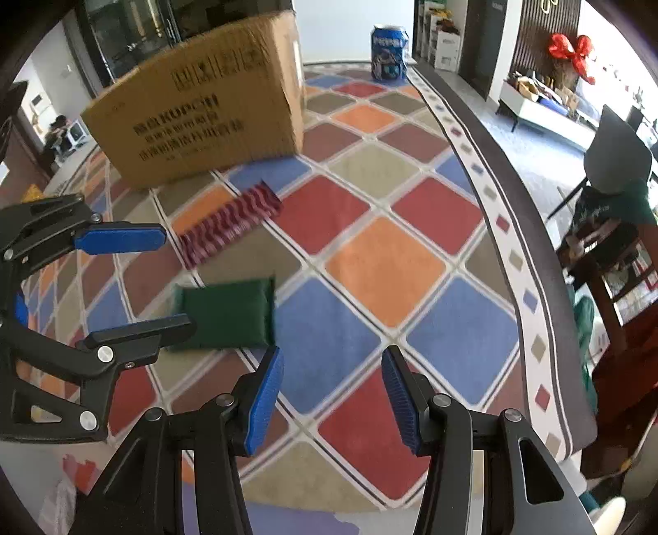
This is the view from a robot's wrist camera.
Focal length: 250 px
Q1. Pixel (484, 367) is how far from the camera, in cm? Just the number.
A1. 14

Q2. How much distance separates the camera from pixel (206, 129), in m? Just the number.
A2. 0.19

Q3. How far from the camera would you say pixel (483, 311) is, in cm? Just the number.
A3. 15

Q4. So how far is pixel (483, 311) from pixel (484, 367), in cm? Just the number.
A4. 4

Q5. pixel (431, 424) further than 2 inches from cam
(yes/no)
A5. yes

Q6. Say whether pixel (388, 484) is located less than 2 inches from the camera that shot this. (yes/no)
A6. no

